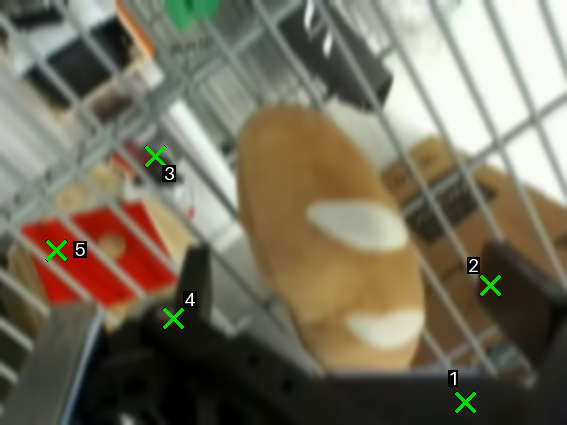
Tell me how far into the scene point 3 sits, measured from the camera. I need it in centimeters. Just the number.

57.8

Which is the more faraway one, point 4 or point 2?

point 2

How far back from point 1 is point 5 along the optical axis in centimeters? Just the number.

30.5

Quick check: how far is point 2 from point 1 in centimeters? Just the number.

8.0

